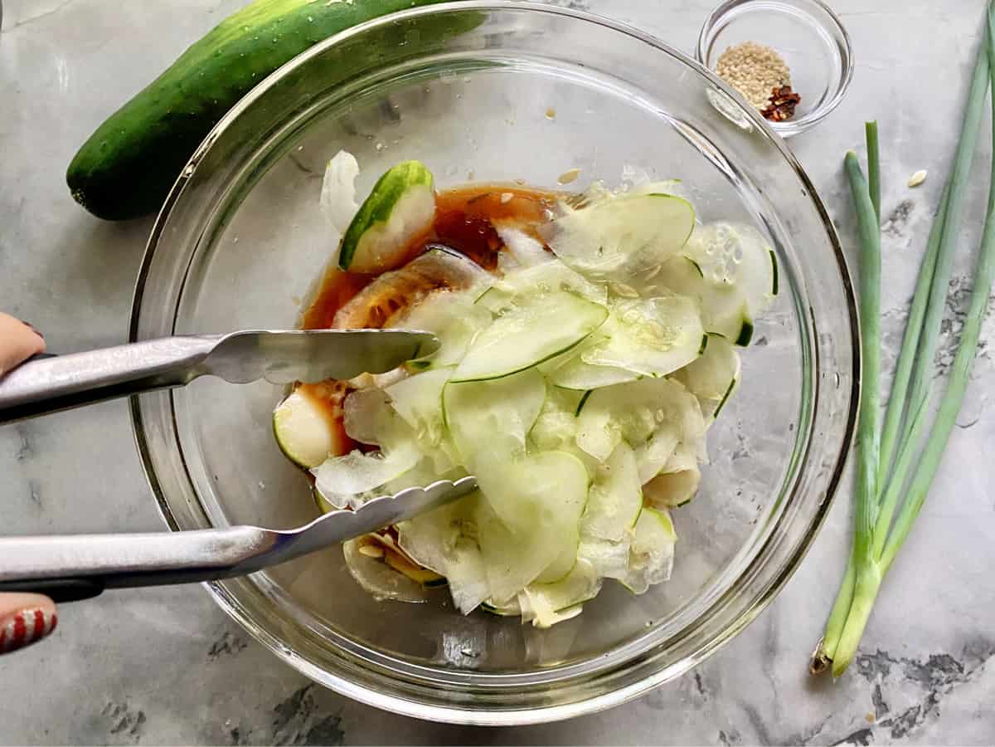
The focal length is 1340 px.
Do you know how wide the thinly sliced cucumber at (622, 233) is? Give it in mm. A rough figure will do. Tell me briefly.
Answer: Something like 29 mm.
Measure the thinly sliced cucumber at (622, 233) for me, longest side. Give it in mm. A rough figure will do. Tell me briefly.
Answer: Estimated 52 mm.
